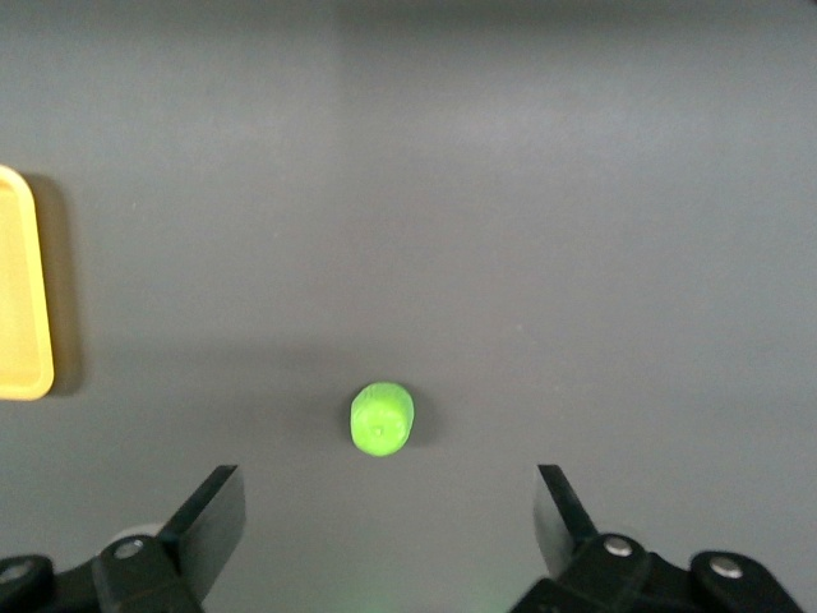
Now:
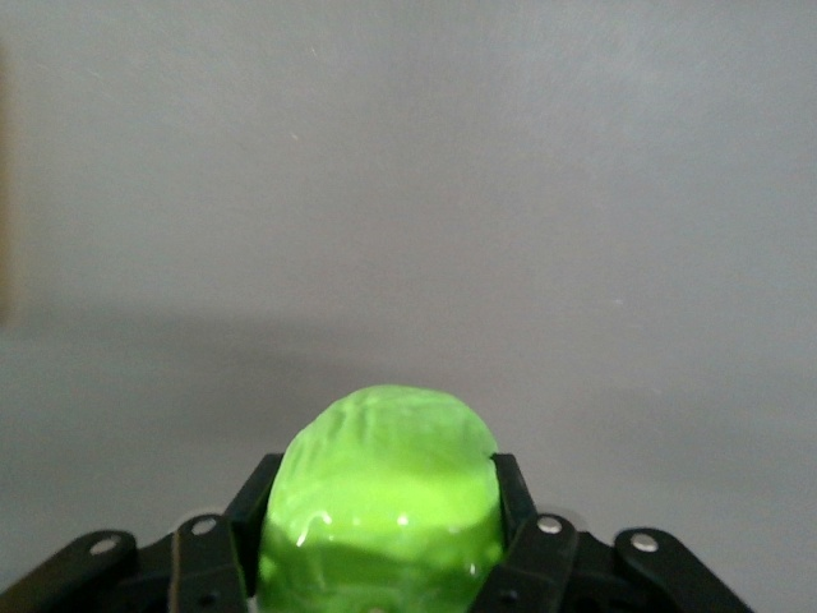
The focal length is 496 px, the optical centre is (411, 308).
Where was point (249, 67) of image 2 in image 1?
[236, 192]
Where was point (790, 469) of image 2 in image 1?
[664, 437]
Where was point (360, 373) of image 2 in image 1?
[338, 398]
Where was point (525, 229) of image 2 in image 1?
[443, 284]
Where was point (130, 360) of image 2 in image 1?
[171, 405]
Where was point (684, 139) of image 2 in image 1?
[547, 210]
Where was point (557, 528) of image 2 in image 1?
on the gripper
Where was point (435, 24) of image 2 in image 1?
[362, 151]
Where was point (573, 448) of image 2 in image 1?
[501, 438]
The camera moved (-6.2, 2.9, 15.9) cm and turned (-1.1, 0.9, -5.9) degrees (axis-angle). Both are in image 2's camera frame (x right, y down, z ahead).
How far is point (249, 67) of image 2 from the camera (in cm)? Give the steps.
Same point in image 1: (236, 192)
Lens distortion: small
Corrected for the turn = (236, 192) rotated by (1.1, -0.9, 5.9) degrees = (240, 163)
Parallax in y = 163 − 67 = 96 px
Pixels from centre = 163 − 308 = -145 px
Depth = (focal length × move down − pixels from centre × move ahead) / parallax = (496 × 2.9 − (-145) × 15.9) / 96 = (1438.4 − (-2305.5)) / 96 = 3743.9 / 96 = 39.0 cm
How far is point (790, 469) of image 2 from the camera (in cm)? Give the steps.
Same point in image 1: (664, 437)
Lens distortion: small
Corrected for the turn = (664, 437) rotated by (1.1, -0.9, 5.9) degrees = (639, 451)
Parallax in x = 639 − 790 = -151 px
Pixels from centre = 639 − 411 = 228 px
Depth = (focal length × move right − pixels from centre × move ahead) / parallax = (496 × (-6.2) − 228 × 15.9) / (-151) = (-3075.2 − 3625.2) / (-151) = -6700.4 / (-151) = 44.4 cm
